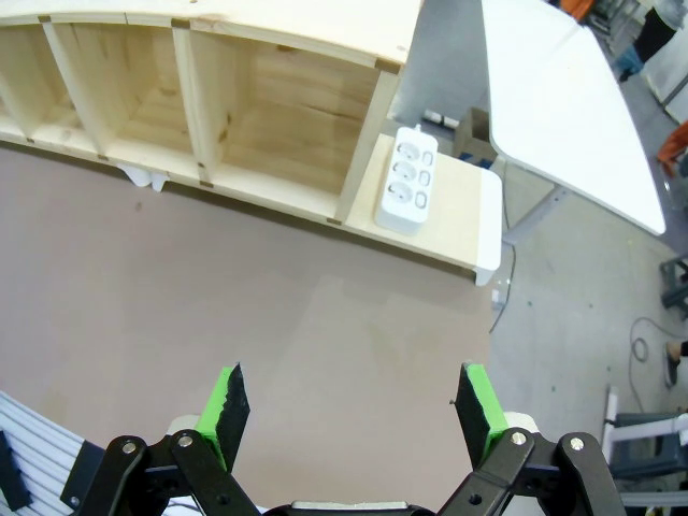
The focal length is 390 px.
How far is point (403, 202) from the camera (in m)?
0.53
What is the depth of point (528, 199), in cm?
193.7
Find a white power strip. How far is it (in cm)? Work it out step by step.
Location: (406, 181)
Endpoints: (387, 174), (432, 184)
Apparent span = √((432 - 387)² + (184 - 174)²) = 46 px
True span ≈ 7.0 cm
Depth = focal length × true span / apparent span = 390 × 7.0 / 46 = 59.3 cm
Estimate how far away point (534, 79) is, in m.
0.94
